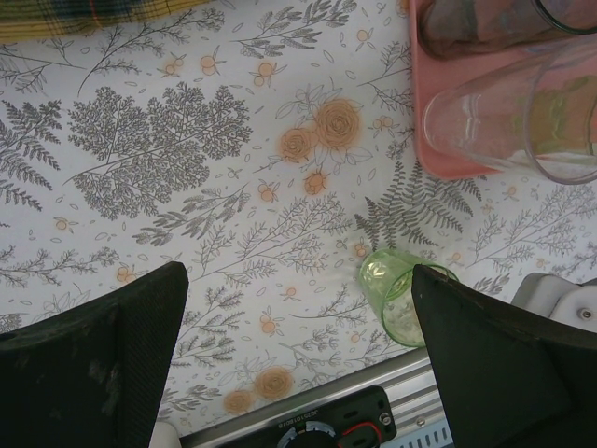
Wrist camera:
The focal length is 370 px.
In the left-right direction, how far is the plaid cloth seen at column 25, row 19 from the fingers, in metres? Just about 0.187 metres left.
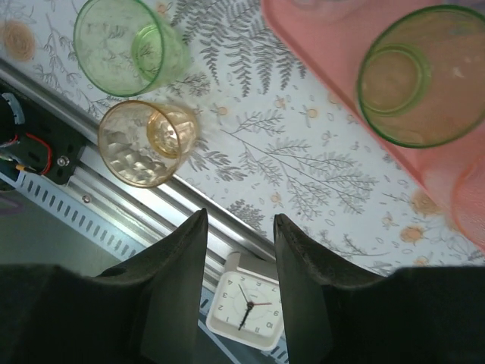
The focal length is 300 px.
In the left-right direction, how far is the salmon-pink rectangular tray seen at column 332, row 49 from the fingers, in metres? Just about 0.079 metres right.
